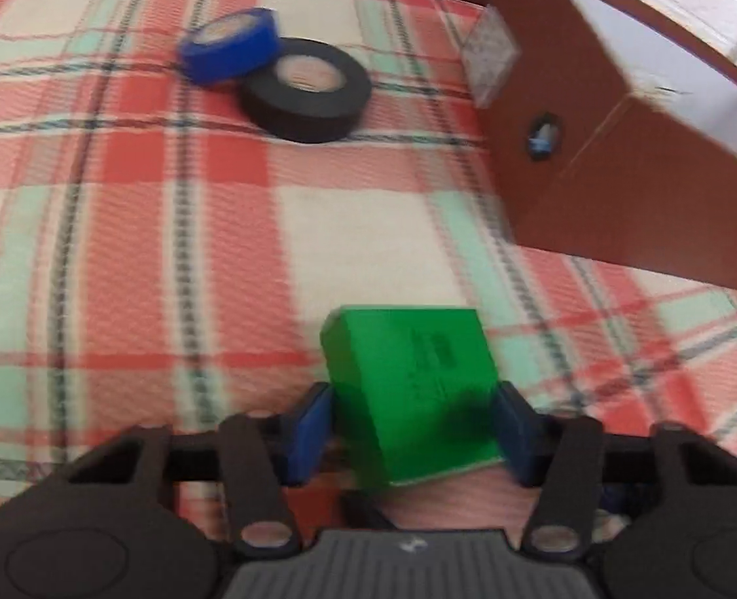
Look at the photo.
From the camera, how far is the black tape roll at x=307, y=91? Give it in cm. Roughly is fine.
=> 23
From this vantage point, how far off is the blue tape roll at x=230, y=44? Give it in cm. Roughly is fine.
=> 21
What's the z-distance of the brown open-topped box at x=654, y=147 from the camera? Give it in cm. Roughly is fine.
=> 18
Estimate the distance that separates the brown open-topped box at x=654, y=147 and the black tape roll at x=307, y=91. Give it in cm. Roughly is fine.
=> 17
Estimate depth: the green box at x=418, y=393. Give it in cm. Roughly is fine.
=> 15
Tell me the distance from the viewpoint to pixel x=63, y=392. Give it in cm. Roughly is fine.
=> 14
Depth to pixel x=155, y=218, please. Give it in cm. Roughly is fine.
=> 18
